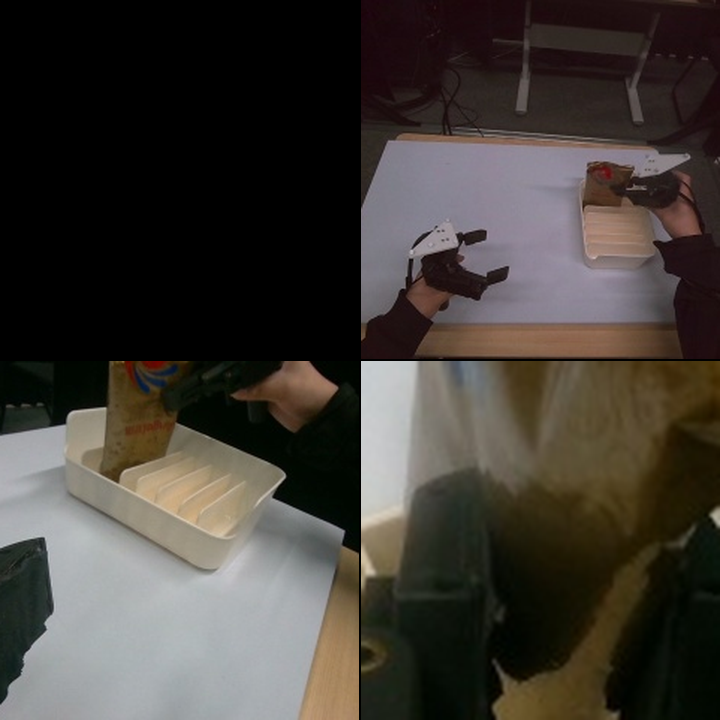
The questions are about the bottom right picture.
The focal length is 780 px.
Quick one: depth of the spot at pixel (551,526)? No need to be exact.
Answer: Roughly 3 in
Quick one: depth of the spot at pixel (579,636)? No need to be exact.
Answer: Roughly 3 in
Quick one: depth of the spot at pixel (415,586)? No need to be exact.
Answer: Roughly 3 in
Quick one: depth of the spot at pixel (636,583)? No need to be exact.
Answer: Roughly 3 in
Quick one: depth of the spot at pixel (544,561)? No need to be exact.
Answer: Roughly 3 in
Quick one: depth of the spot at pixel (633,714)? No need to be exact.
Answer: Roughly 4 in
